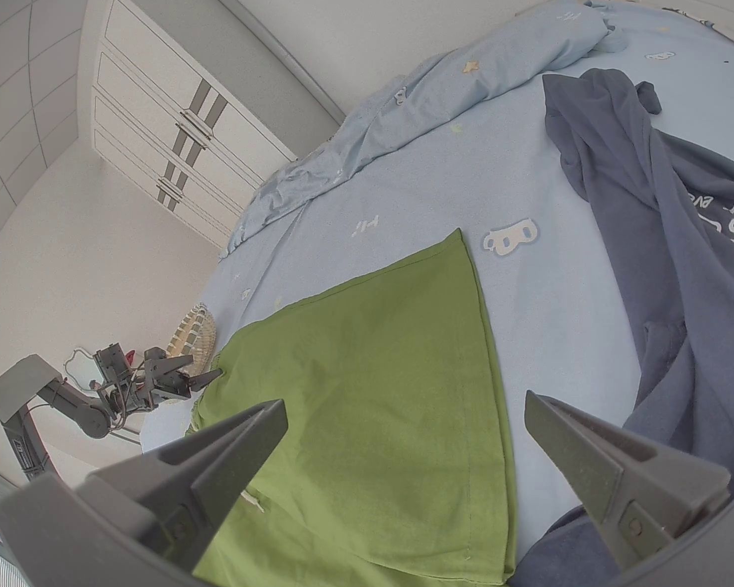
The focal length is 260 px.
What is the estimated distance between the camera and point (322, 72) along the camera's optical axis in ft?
3.920

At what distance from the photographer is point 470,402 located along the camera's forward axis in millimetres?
153

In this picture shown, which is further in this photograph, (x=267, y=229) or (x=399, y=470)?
(x=267, y=229)

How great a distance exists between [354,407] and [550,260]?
19.5cm

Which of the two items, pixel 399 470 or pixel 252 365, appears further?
pixel 252 365

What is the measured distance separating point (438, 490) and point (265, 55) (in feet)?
6.092

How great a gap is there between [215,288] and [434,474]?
1053 mm

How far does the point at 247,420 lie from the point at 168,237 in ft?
10.539

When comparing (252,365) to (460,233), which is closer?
(460,233)

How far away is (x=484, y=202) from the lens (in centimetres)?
23.6

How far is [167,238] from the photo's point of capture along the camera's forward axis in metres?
2.411

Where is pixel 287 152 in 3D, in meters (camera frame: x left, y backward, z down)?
(0.425, -1.205, -0.717)

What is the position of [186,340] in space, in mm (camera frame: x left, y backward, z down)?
(386, -494, 103)

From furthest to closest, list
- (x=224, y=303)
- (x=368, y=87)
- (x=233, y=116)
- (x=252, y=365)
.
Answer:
(x=368, y=87) → (x=233, y=116) → (x=224, y=303) → (x=252, y=365)

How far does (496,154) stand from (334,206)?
343mm

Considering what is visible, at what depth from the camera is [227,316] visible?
0.635 metres

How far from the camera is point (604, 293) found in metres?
0.124

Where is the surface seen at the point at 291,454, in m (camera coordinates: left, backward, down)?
(0.065, -0.196, 0.135)

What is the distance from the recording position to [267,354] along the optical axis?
1.023 feet

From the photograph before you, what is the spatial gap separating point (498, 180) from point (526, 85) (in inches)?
10.30

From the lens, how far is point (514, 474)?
11.5 centimetres

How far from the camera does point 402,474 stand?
149 mm

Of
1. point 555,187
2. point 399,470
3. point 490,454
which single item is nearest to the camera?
point 490,454
